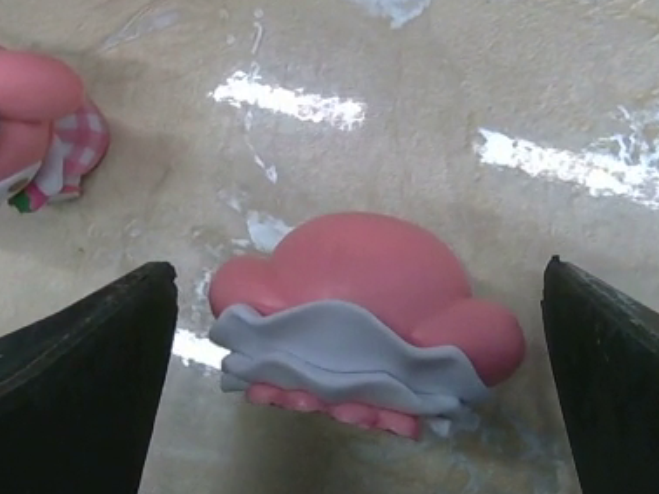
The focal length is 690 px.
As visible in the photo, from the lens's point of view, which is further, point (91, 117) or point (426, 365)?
point (91, 117)

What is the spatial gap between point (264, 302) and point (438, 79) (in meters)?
0.080

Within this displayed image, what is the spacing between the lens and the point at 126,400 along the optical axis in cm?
12.6

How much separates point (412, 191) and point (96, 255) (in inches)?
3.36

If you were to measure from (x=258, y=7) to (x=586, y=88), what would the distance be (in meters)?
0.086

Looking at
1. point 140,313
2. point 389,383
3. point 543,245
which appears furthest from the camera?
point 543,245

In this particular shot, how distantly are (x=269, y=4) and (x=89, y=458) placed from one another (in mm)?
120

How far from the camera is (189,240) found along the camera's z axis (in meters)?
0.180

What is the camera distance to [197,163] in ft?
0.591

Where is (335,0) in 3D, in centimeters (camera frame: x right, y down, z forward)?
(0.2, -6.4, 17.4)

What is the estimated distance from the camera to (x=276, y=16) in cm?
17.7

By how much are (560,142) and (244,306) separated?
0.088 m

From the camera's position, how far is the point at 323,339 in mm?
112

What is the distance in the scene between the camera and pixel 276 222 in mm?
174

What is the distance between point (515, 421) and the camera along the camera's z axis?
0.159 meters

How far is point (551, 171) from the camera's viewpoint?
160mm

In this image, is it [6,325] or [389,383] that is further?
[6,325]

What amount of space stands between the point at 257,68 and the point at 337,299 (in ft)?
0.291

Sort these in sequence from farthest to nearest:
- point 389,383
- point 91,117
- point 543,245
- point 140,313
point 91,117, point 543,245, point 140,313, point 389,383

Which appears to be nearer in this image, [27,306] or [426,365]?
[426,365]

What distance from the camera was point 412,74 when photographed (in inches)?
6.63

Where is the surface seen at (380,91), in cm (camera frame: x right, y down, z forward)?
(1.3, -3.9, 17.0)

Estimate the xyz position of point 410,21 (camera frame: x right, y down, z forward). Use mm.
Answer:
(20, -57, 169)
